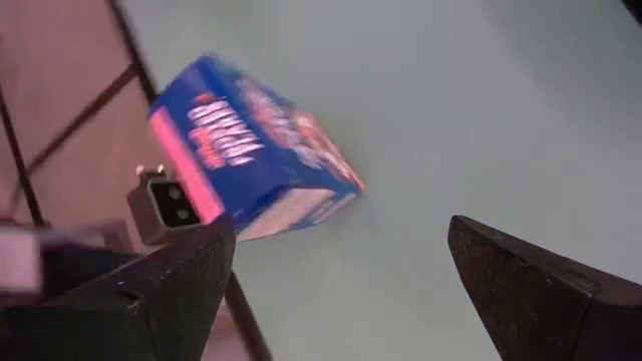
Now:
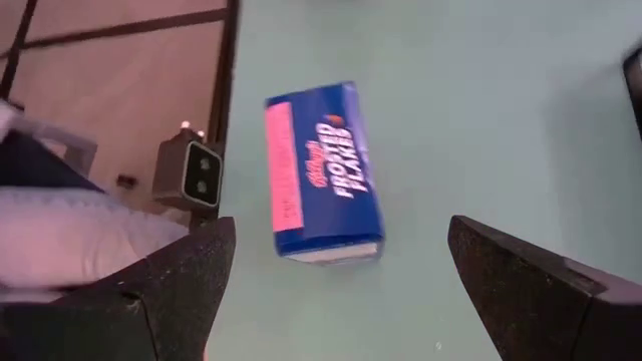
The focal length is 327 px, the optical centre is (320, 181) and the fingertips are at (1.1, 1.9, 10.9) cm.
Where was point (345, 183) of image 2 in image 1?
[240, 150]
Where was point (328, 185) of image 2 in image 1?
[225, 160]
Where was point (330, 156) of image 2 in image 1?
[214, 134]
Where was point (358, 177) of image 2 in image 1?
[250, 138]
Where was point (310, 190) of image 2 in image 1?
[214, 174]
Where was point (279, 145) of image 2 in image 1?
[174, 149]
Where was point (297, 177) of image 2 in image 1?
[200, 169]
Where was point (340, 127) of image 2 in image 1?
[214, 101]
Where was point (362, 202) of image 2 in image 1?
[264, 158]
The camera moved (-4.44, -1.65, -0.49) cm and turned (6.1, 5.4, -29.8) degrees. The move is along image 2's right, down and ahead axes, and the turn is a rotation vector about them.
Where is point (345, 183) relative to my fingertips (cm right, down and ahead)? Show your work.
In image 1: (240, 150)
Lens distortion: small
With the camera's turn undone = (240, 150) rotated by (-6.1, -5.4, 29.8) degrees = (227, 139)
Disparity in x = 227 − 345 = -118 px
Pixels from centre = 227 − 320 = -93 px
Depth = (focal length × move right − pixels from centre × move ahead) / disparity = (327 × (-4.44) − (-93) × (-0.49)) / (-118) = (-1451.88 − 45.57) / (-118) = -1497.45 / (-118) = 12.7 cm
Right of the camera = (x − centre x) × depth / focal length = (345 − 320) × 12.7 / 327 = 1.0 cm
Down from the camera = (y − centre y) × depth / focal length = (183 − 181) × 12.7 / 327 = 0.1 cm
Offset = (right, down, depth) − fingertips = (1.0, 0.1, 12.7) − (1.1, 1.9, 10.9) = (-0.1, -1.8, 1.8) cm
Between the fingers? no
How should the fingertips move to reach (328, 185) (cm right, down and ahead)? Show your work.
In image 1: (225, 160)
Lens distortion: small
With the camera's turn undone = (225, 160) rotated by (-6.1, -5.4, 29.8) degrees = (208, 140)
Disparity in x = 208 − 328 = -120 px
Pixels from centre = 208 − 320 = -112 px
Depth = (focal length × move right − pixels from centre × move ahead) / disparity = (327 × (-4.44) − (-112) × (-0.49)) / (-120) = (-1451.88 − 54.88) / (-120) = -1506.76 / (-120) = 12.6 cm
Right of the camera = (x − centre x) × depth / focal length = (328 − 320) × 12.6 / 327 = 0.3 cm
Down from the camera = (y − centre y) × depth / focal length = (185 − 181) × 12.6 / 327 = 0.2 cm
Offset = (right, down, depth) − fingertips = (0.3, 0.2, 12.6) − (1.1, 1.9, 10.9) = (-0.8, -1.7, 1.7) cm
Between the fingers? no
